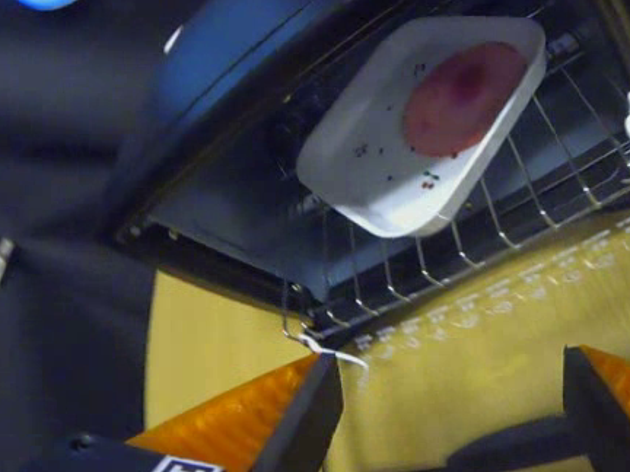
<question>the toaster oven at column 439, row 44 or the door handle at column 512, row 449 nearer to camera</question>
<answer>the door handle</answer>
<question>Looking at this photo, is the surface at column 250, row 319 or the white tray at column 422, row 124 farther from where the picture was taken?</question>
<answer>the surface at column 250, row 319</answer>
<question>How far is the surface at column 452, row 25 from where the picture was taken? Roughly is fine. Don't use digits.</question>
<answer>twenty-six centimetres</answer>
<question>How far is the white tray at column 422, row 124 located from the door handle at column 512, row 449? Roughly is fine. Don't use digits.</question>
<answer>twenty-two centimetres</answer>
